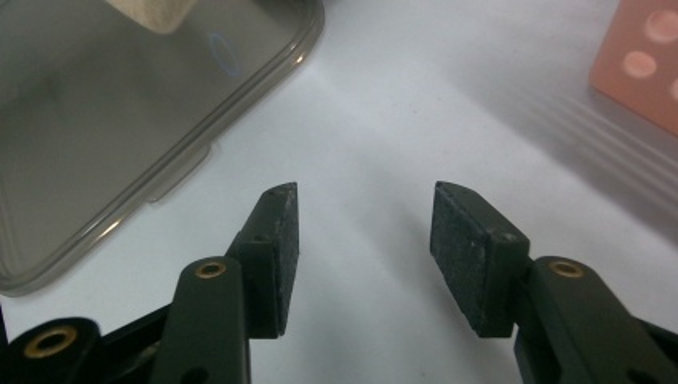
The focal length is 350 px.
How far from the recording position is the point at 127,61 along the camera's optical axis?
0.224 metres

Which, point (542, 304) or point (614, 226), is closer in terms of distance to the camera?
point (542, 304)

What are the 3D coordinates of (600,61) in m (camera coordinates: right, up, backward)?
(0.090, 0.044, -0.118)

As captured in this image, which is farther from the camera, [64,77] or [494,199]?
[64,77]

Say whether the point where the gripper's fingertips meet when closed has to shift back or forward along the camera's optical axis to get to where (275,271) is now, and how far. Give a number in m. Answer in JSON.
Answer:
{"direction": "back", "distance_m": 0.038}

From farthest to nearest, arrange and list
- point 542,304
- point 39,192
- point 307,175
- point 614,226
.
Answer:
point 39,192 → point 307,175 → point 614,226 → point 542,304

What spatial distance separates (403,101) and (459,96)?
24 mm

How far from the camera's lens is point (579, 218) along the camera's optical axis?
0.382 ft

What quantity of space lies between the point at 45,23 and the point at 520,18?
34.2 centimetres

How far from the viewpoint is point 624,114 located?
124mm

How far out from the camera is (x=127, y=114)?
0.204m

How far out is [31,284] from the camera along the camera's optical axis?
17.7 centimetres

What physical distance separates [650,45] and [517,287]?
0.087m

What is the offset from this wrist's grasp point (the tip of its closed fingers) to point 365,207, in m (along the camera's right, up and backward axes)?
(0.002, 0.000, -0.029)

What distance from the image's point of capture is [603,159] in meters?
0.121

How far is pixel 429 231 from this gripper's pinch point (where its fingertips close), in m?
0.032

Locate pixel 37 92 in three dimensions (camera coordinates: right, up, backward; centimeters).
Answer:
(-21.0, 7.0, -24.2)

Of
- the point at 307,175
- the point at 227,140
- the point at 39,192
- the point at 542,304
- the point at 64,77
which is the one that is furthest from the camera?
the point at 64,77

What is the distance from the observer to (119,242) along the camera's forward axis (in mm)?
174

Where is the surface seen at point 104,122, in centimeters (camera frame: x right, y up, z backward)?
(-14.0, 4.2, -20.8)

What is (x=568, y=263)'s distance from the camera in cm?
6.9

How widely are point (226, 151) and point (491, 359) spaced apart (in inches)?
5.65

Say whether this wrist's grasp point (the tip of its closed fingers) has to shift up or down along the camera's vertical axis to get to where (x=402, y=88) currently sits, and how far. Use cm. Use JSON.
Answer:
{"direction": "up", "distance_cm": 5.3}

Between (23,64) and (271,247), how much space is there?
1.024 feet

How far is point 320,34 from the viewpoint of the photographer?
7.27 inches

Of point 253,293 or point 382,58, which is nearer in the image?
point 253,293

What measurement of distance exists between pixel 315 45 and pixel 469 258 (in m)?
0.145
